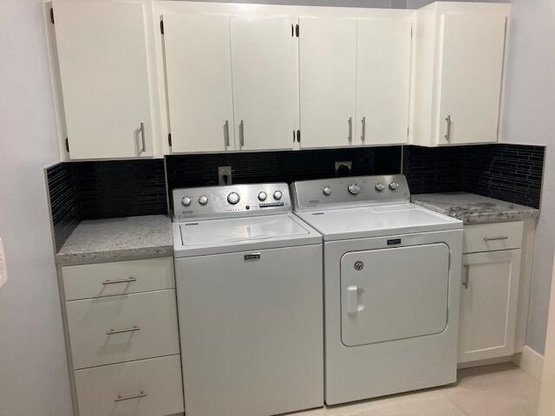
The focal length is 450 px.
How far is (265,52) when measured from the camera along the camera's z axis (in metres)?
2.29

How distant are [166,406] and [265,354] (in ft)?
1.75

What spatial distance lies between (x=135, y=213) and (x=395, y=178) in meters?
1.58

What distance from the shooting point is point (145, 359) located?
2.06 meters

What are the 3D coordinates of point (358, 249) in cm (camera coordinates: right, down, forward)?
(39, 20, 213)

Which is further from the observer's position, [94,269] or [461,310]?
[461,310]

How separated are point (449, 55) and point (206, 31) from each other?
127 cm

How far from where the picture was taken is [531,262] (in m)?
2.48

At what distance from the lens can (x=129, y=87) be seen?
2.13 metres

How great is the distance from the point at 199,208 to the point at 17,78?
1.12 metres

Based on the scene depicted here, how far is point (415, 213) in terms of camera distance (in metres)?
2.46

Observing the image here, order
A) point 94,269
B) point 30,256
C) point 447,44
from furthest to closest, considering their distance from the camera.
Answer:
point 447,44 > point 94,269 > point 30,256

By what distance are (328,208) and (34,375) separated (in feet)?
5.60

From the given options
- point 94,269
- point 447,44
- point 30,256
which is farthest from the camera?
point 447,44

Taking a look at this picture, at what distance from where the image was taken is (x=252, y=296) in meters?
2.06

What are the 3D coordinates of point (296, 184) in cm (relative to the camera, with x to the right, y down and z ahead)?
(11, -14, 260)

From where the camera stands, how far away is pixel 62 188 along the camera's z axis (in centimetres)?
212

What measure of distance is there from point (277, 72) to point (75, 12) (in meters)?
0.98

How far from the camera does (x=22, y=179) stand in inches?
58.0

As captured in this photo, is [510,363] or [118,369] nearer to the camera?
[118,369]

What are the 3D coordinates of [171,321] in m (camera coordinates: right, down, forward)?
(-0.49, 0.52, 2.05)

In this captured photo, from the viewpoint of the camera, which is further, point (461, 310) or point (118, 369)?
point (461, 310)

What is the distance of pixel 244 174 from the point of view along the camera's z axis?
107 inches
